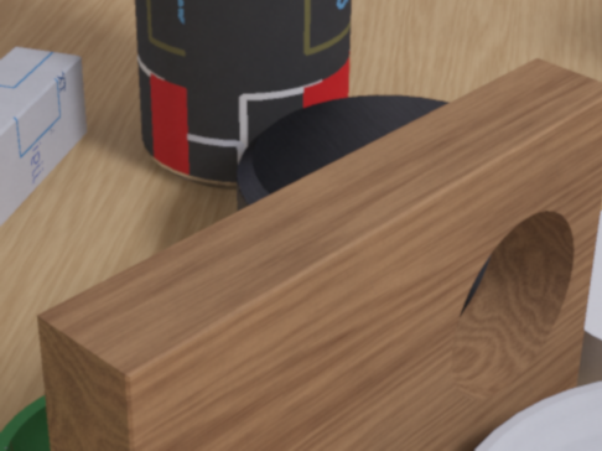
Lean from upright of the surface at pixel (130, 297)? 90 degrees
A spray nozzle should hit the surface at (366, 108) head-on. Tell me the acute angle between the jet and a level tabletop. 90 degrees
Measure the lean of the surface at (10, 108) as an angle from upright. 90 degrees
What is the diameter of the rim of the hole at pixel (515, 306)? 44 millimeters
